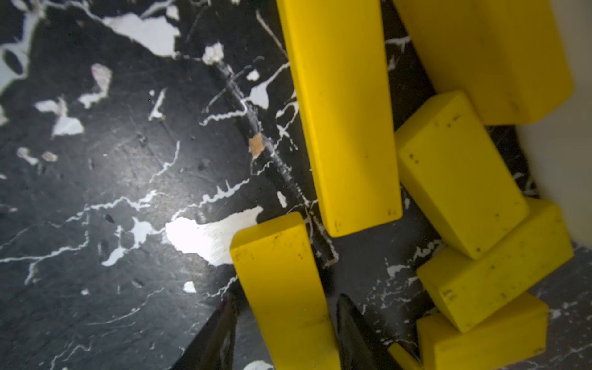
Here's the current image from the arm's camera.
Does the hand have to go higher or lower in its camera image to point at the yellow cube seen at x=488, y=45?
Up, in its own frame.
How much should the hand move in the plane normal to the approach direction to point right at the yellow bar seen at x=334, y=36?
Move the gripper 0.013 m to the right and 0.098 m up.
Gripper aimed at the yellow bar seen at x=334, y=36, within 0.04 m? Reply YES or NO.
NO.
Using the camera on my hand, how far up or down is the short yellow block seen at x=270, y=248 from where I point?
I'd say 0.037 m up.
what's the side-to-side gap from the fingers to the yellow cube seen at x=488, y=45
Probably 0.056 m to the right.
